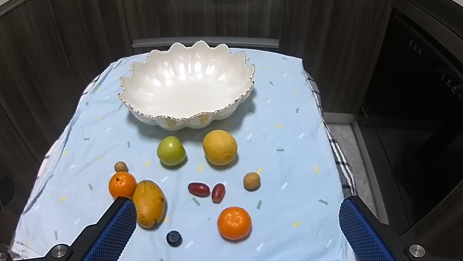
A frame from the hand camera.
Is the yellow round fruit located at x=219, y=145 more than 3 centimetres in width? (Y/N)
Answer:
Y
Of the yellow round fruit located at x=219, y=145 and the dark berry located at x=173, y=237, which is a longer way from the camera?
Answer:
the yellow round fruit
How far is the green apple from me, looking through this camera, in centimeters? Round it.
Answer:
38 centimetres
